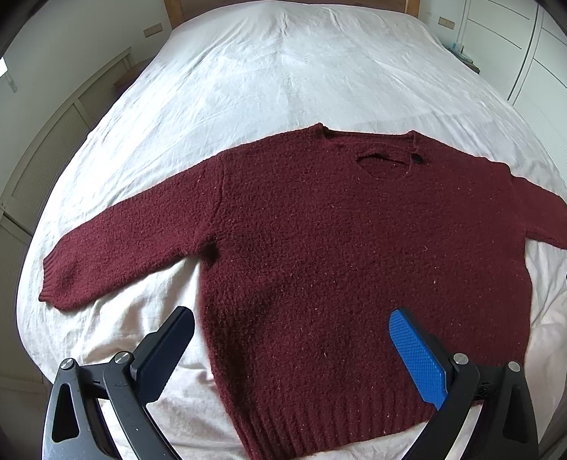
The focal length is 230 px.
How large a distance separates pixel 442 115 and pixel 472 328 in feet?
1.46

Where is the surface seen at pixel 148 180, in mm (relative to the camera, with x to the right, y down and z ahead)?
(-233, -88, 343)

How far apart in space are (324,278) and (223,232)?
0.13 m

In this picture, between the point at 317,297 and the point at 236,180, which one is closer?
the point at 317,297

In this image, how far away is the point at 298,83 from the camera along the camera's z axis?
1.484 feet

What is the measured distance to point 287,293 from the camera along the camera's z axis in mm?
235

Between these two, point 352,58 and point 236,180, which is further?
point 352,58

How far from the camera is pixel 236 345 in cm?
21.3

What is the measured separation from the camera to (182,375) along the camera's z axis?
8.12 inches

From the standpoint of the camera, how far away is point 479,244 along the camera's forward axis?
0.779ft

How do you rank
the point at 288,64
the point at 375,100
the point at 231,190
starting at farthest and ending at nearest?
1. the point at 288,64
2. the point at 375,100
3. the point at 231,190

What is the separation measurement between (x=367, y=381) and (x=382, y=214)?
0.20 metres

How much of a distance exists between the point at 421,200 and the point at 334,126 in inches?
7.53

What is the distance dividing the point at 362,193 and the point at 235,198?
0.546ft

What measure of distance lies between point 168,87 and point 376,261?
712 millimetres

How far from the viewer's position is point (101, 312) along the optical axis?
0.797ft

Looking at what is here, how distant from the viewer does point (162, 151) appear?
0.38 m

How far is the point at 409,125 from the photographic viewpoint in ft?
1.18

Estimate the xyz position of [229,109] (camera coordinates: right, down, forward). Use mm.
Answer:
(-111, -249, 419)

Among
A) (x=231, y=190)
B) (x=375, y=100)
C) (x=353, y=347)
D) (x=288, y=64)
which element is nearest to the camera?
(x=353, y=347)

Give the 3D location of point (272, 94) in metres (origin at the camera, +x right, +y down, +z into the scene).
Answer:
(-0.026, -0.290, 0.433)

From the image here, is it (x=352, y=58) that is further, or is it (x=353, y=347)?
(x=352, y=58)

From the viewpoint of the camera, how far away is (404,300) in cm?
21.9
